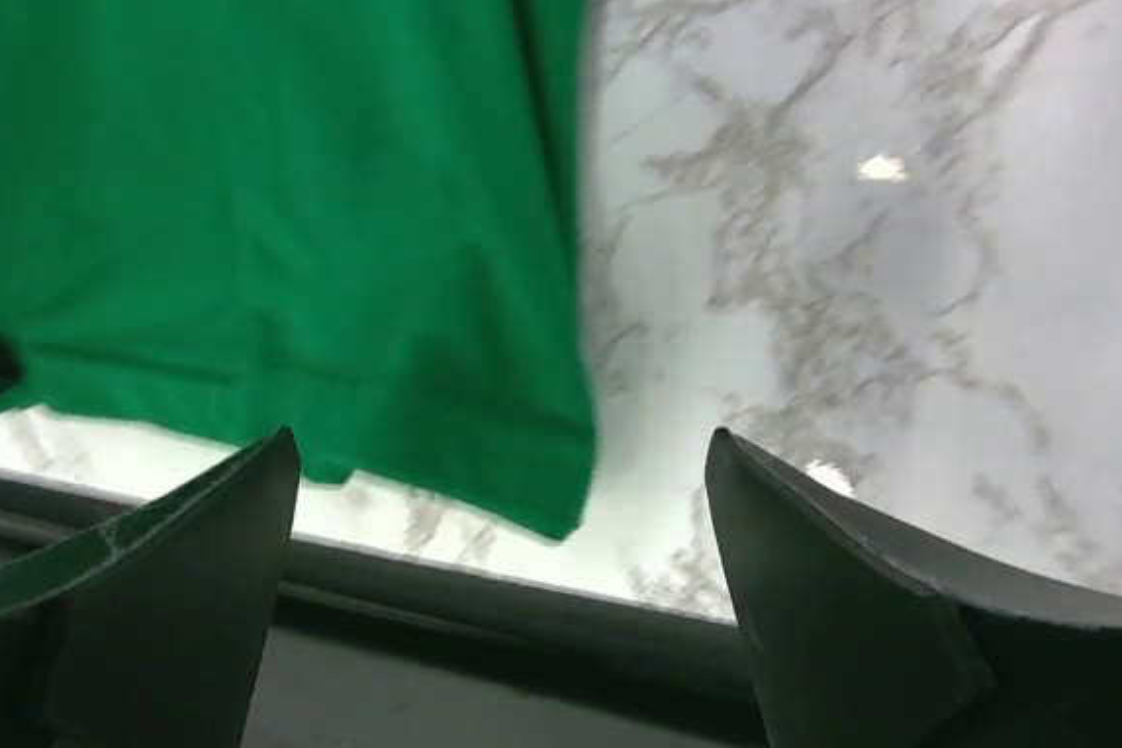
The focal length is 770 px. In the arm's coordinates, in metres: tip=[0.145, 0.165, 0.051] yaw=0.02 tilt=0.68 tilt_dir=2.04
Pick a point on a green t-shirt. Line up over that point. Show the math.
Green t-shirt: pixel (263, 112)
Going straight down, the gripper lands at: (553, 390)
Gap right in the picture ≈ -0.074 m
Gap up in the picture ≈ 0.064 m
Picture right, in the arm's axes = (cos(yaw), sin(yaw)) = (cos(0.02), sin(0.02)) = (1.000, 0.020)
Picture up, in the arm's axes = (-sin(yaw), cos(yaw)) = (-0.020, 1.000)
Move = gap right × picture right + gap up × picture up = -0.074 × (1.000, 0.020) + 0.064 × (-0.020, 1.000) = (-0.075, 0.063) m
New position = tip + move = (0.145, 0.165) + (-0.075, 0.063) = (0.070, 0.228) m
Length of the move = √((-0.075)² + 0.063²) = 0.098 m
Lined up to begin with (within 0.02 m)? 0.098 ≥ 0.02, so no
